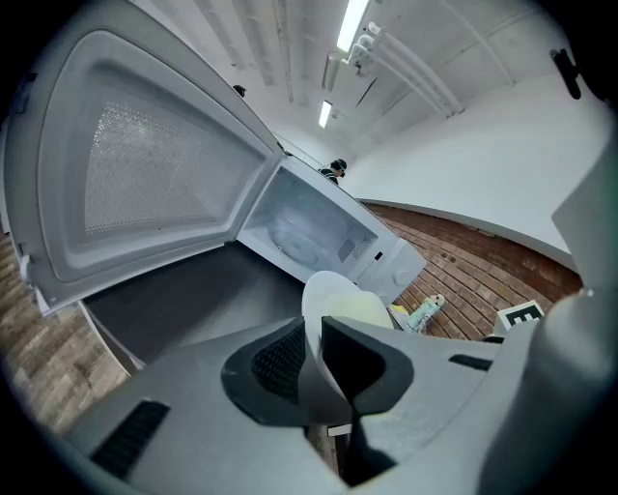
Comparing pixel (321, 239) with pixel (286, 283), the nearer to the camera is pixel (286, 283).
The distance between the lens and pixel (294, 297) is 32.2 cm.
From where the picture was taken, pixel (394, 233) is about 32.4 cm away.
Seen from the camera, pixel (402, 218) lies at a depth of 125.6 cm.
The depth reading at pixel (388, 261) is 32.0 cm.
